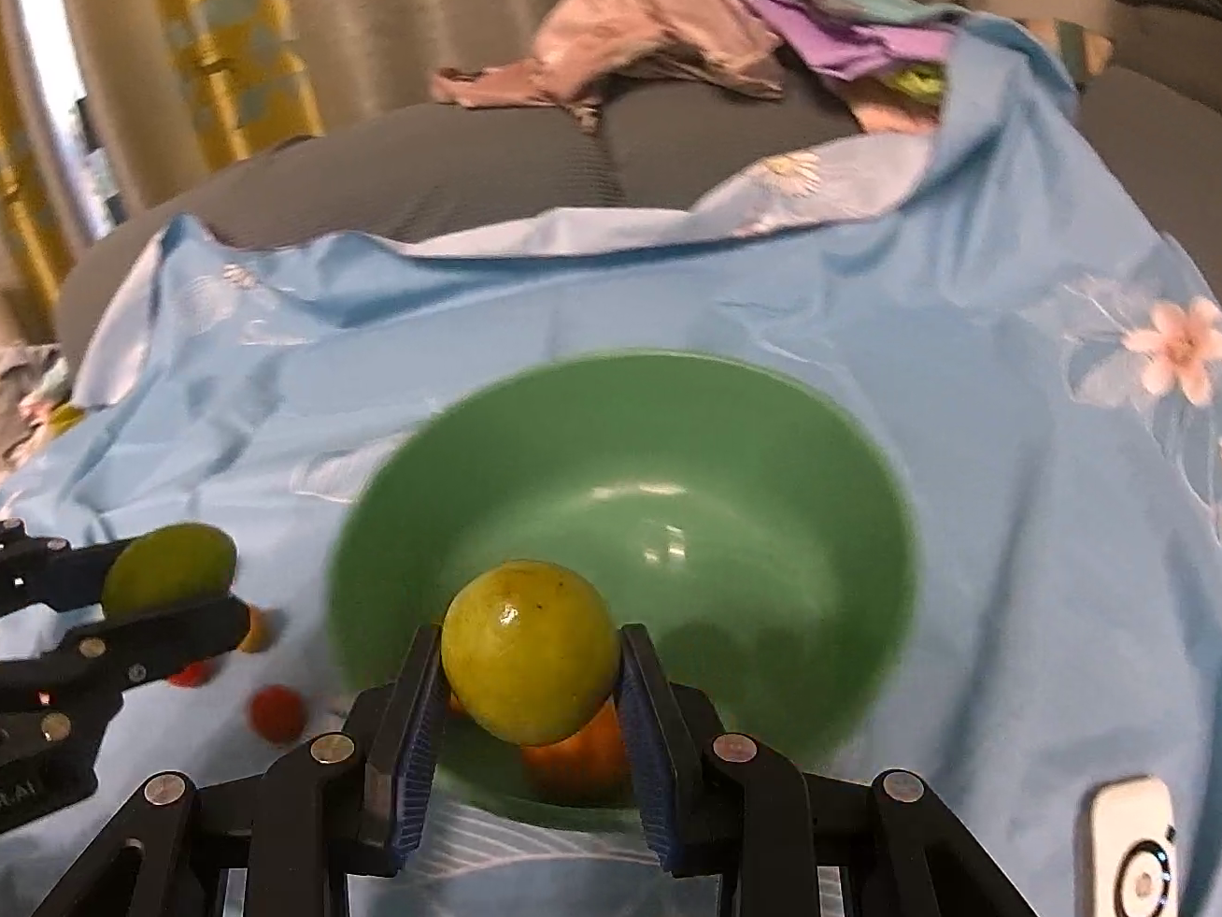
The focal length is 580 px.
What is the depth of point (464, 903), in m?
0.167
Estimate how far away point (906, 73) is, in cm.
35.2
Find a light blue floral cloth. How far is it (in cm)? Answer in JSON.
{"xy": [994, 422], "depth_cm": 29.0}
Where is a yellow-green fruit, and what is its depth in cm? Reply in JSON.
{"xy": [527, 634], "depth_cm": 9.8}
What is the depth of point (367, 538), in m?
0.221
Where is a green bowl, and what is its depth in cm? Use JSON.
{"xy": [730, 511], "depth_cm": 26.4}
